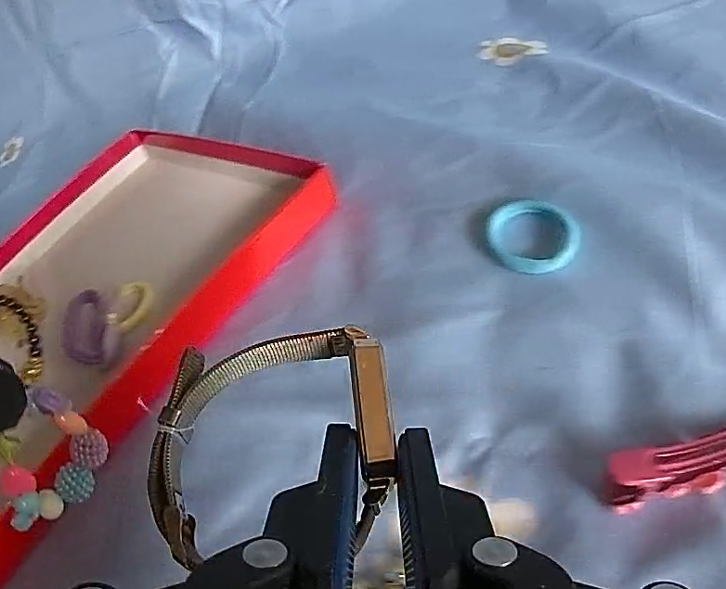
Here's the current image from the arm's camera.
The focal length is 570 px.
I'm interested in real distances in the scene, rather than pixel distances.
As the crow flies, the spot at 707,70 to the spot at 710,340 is 19.2 centimeters.
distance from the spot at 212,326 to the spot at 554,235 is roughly 16.3 centimeters
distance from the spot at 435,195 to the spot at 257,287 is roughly 10.0 centimeters
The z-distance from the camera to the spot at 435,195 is 27.8 centimeters.
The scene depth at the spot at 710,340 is 17.6 centimeters.
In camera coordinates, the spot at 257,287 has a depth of 28.4 centimeters.
